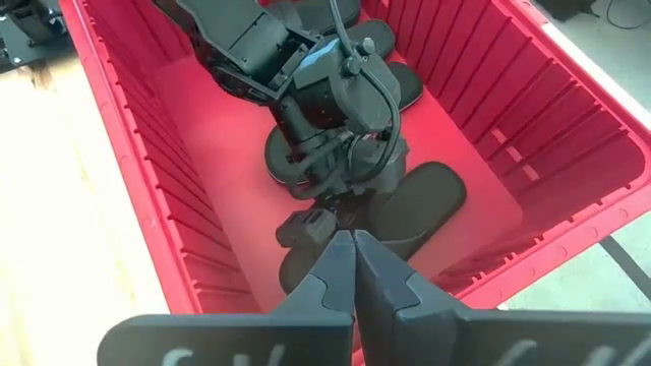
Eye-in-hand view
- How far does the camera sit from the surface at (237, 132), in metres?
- 0.520 m
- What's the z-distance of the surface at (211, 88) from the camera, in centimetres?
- 54.8 cm
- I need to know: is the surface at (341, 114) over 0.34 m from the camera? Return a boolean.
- false
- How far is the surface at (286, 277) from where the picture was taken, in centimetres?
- 43.0 cm
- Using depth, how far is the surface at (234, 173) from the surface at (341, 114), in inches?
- 11.1 in
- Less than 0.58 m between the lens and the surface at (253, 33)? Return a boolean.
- true
